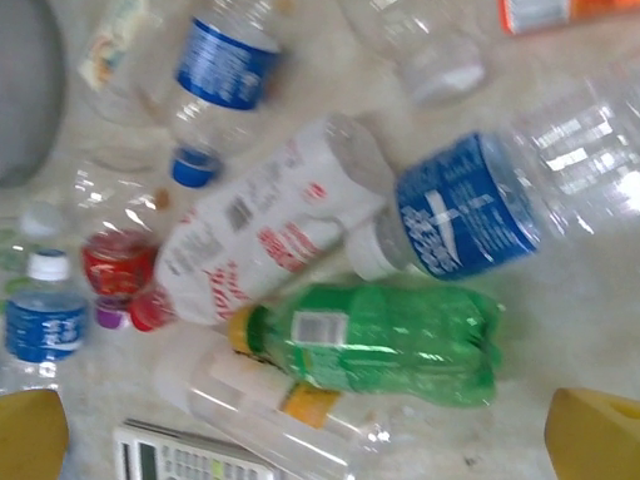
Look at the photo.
The distance from the green bottle @ (391, 341) to the grey calculator @ (197, 479) is 22.9 centimeters.
Of the green bottle @ (391, 341) and the blue-labelled bottle @ (466, 209), the camera is farther from the green bottle.
The distance between the lens and the grey calculator @ (197, 479) is 38.2 centimeters.
In the real scene, the blue-labelled bottle @ (466, 209) and point (611, 85) are separated by 10.1 centimeters, point to point.
Depth-wise, of point (495, 90) and point (18, 232), the nearer is point (495, 90).
The estimated depth of point (218, 278) from the camera is 34.3 centimeters.
The photo places point (35, 168) at a depth of 46.7 centimeters.
